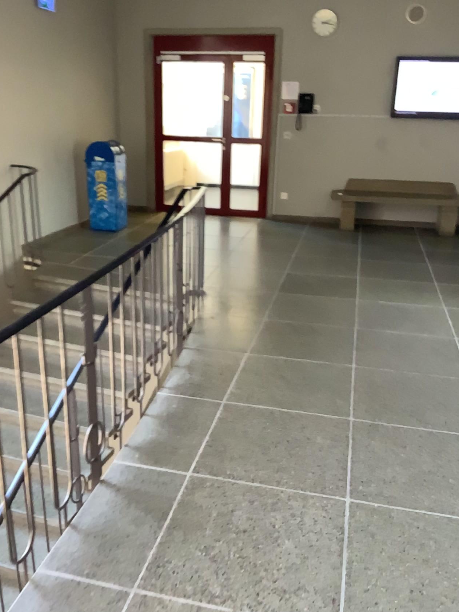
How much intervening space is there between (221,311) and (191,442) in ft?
6.26

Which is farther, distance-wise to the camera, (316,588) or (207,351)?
(207,351)

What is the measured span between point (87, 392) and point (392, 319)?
2.69m

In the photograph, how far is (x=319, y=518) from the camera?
2.35 m

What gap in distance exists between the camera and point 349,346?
13.1 ft

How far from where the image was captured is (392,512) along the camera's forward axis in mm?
2393

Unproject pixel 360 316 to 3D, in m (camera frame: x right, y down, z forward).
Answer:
(1.02, 0.08, 4.58)

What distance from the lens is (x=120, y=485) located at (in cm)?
252

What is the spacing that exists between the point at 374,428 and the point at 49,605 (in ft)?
5.73

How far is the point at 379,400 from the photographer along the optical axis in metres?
3.29

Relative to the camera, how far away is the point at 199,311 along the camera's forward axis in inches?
184

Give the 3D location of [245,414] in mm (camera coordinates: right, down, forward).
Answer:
(85, 575, 3122)

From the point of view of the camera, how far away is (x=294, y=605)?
1950mm

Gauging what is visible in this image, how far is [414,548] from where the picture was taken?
2213mm

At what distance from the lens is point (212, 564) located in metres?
2.11

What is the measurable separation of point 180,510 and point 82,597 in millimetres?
527

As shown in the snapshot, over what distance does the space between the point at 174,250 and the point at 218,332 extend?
2.21 ft

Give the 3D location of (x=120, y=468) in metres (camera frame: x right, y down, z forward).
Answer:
(-0.49, 0.73, 2.63)

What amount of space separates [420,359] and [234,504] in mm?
1914
